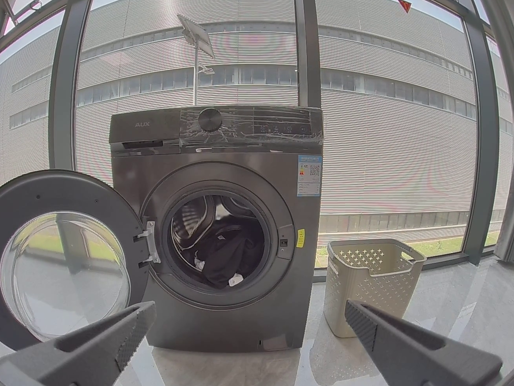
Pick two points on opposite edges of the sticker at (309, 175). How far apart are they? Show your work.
True span ≈ 10.8 cm
Opposite edges: (308, 196), (310, 155)
Apparent span = √((310 − 308)² + (196 − 155)²) = 41 px
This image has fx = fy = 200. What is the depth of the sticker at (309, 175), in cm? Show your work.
Distance from the camera = focal length × true span / apparent span = 200 × 10.8 / 41 = 52.7 cm
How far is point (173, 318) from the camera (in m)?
0.602
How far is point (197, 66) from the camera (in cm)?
97.0
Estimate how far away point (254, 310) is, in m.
0.603
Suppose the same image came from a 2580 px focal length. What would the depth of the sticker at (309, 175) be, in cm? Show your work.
Distance from the camera = focal length × true span / apparent span = 2580 × 10.8 / 41 = 679.6 cm
